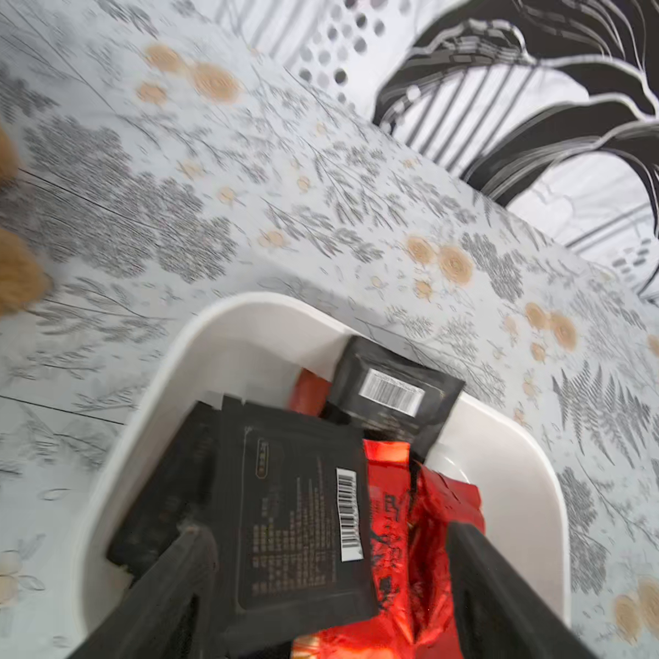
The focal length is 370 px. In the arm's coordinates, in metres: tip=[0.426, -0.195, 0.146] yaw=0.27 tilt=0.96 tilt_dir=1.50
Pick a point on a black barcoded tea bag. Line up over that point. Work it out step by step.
Black barcoded tea bag: pixel (291, 513)
Going straight down, the gripper lands at: (259, 530)
Gap right in the image ≈ 0.015 m
Gap up in the image ≈ 0.005 m
Image right, in the arm's axes = (cos(yaw), sin(yaw)) = (cos(0.27), sin(0.27)) = (0.964, 0.267)
Image up, in the arm's axes = (-sin(yaw), cos(yaw)) = (-0.267, 0.964)
Move = gap right · image right + gap up · image up = 0.015 · (0.964, 0.267) + 0.005 · (-0.267, 0.964) = (0.013, 0.009) m
Goal = tip + move = (0.426, -0.195) + (0.013, 0.009) = (0.439, -0.186) m
Distance to move = √(0.013² + 0.009²) = 0.016 m
Lined up already (within 0.02 m)? 0.016 < 0.02, so yes
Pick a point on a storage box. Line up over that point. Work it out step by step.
Storage box: pixel (240, 311)
Going straight down, the gripper lands at: (259, 530)
Gap right in the image ≈ -0.011 m
Gap up in the image ≈ 0.091 m
Image right, in the arm's axes = (cos(yaw), sin(yaw)) = (cos(0.27), sin(0.27)) = (0.964, 0.267)
Image up, in the arm's axes = (-sin(yaw), cos(yaw)) = (-0.267, 0.964)
Move = gap right · image right + gap up · image up = -0.011 · (0.964, 0.267) + 0.091 · (-0.267, 0.964) = (-0.035, 0.085) m
Goal = tip + move = (0.426, -0.195) + (-0.035, 0.085) = (0.391, -0.110) m
Distance to move = √((-0.035)² + 0.085²) = 0.092 m
Lined up already (within 0.02 m)? 0.092 ≥ 0.02, so no
